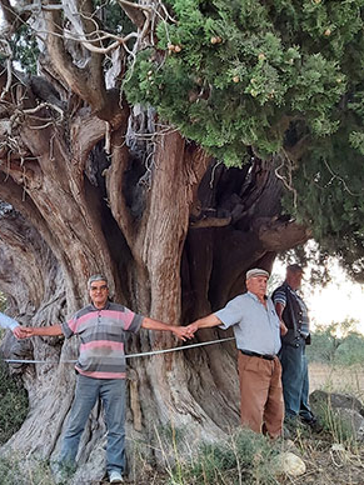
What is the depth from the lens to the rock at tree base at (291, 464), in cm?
419.9
